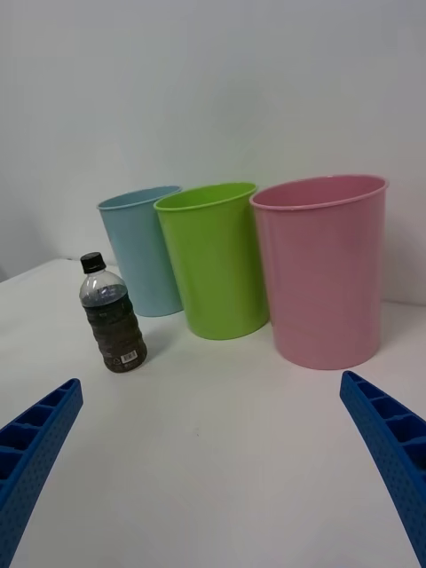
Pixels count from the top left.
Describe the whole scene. Three open bins, one light blue, one lime green and one pink, stand in a row on a white surface in front of a pale wall. A clear bottle with a black cap and dark liquid inside stands to the left of them. The two blue fingers of a gripper reach in from the lower left and right edges.
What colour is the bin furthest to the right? Pink.
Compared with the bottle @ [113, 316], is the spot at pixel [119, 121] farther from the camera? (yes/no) Yes
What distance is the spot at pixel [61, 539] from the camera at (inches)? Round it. About 13 inches
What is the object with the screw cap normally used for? It is normally used for holding and carrying a drink or other liquid.
